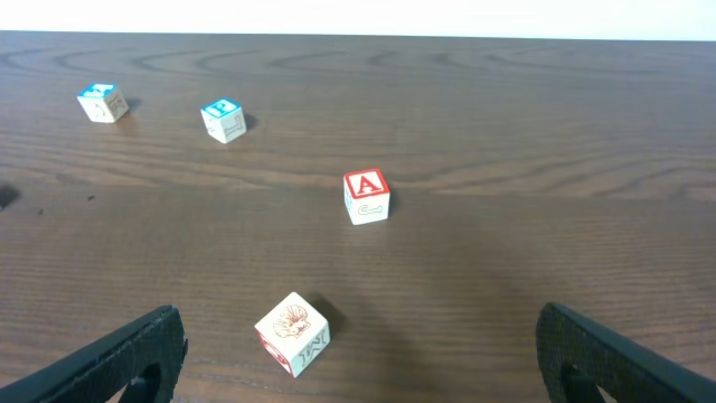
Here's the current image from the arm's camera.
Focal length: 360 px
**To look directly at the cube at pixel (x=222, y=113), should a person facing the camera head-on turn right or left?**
right

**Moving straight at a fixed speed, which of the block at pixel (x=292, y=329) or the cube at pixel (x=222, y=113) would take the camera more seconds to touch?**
the cube

